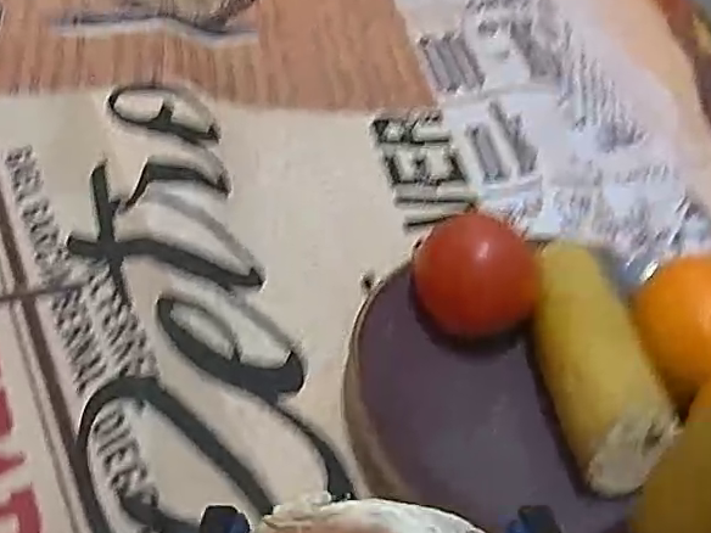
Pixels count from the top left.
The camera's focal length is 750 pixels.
Along the viewing direction, how far away is the red tomato at (472, 268), in mm? Just the number. 272
30 millimetres of clearance, enough for the red tomato at (472, 268)? Write 1 for yes and 0 for no. 0
